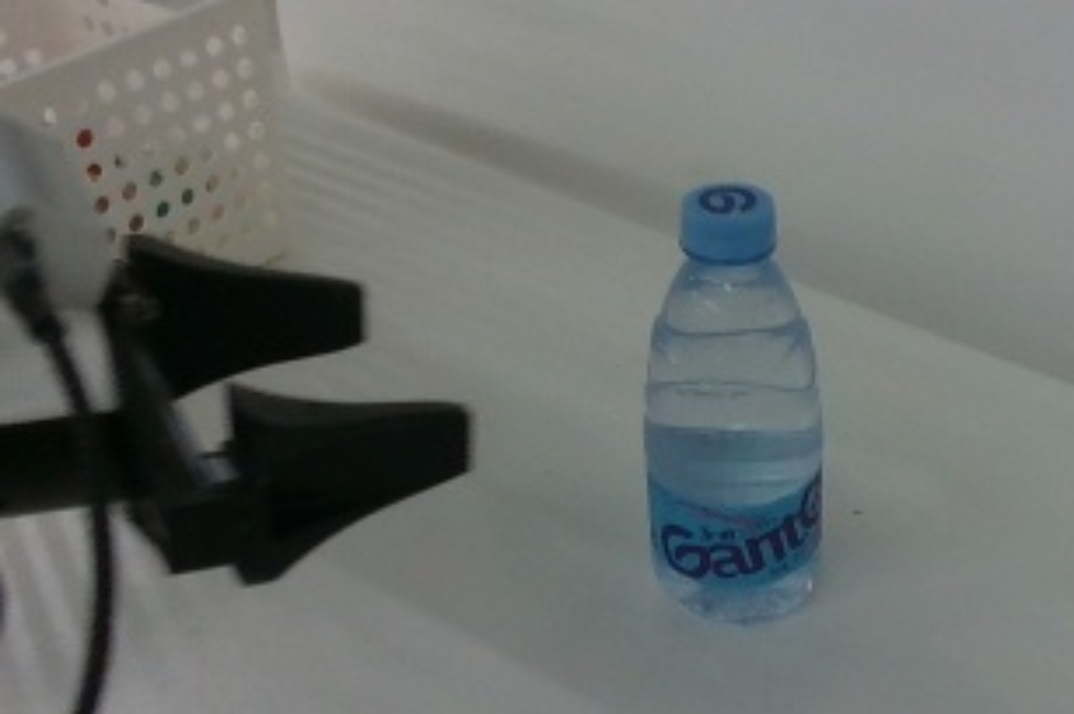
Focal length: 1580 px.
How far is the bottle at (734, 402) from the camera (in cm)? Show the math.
Actual size ≈ 5.9 cm
Opposite edges: (648, 402), (816, 402)
Size in the image = 816 − 648 = 168 px
Depth = focal length × actual size / size in the image = 1580 × 5.9 / 168 = 55.5 cm
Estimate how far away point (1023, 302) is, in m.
0.783
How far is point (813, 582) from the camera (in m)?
0.624
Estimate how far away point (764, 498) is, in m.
0.567
